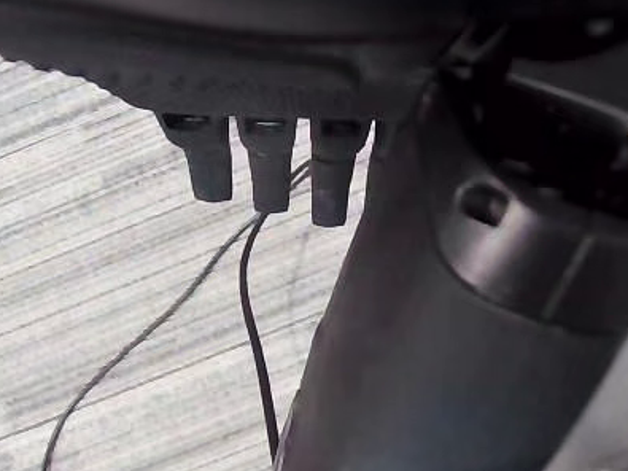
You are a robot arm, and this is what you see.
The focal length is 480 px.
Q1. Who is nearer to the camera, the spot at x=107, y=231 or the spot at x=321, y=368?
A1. The spot at x=321, y=368

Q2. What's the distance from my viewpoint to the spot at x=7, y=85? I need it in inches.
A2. Approx. 22.4 in

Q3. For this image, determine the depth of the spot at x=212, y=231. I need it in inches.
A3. Approx. 22.0 in

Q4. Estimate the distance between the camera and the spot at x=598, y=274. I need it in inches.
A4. Approx. 1.9 in

